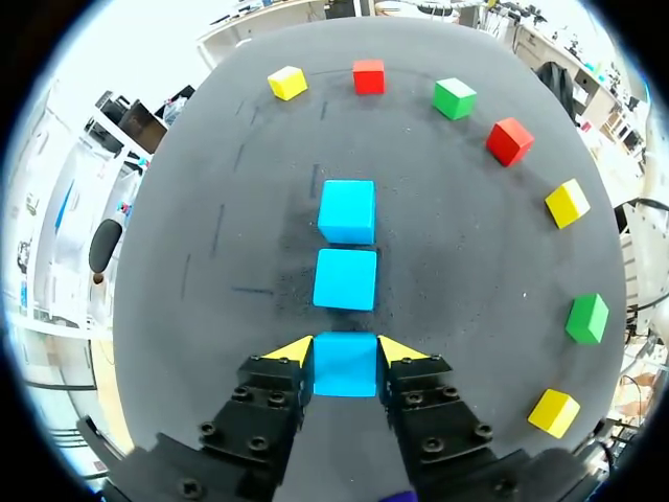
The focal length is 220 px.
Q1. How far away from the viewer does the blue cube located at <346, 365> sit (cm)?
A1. The camera is 9.7 centimetres from the blue cube located at <346, 365>.

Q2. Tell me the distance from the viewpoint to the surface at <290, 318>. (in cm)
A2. The camera is 13.8 centimetres from the surface at <290, 318>.

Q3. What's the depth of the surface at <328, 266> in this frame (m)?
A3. I'd estimate 0.112 metres.

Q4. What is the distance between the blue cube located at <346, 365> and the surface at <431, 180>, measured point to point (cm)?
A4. Approximately 13.7 centimetres.

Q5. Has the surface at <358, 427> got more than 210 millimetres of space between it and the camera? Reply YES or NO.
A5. NO

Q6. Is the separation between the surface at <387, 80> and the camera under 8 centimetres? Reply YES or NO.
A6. NO

